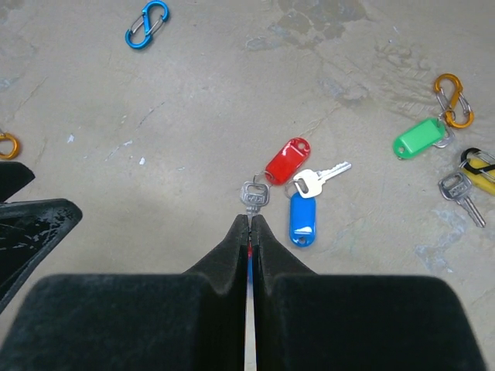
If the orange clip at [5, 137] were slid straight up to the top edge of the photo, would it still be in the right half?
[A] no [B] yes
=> [A]
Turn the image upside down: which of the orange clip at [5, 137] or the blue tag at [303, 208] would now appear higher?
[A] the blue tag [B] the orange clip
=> [A]
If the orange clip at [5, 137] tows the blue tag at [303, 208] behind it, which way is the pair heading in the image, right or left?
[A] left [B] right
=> [A]
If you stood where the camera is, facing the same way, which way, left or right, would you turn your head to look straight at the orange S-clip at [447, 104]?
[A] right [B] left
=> [A]
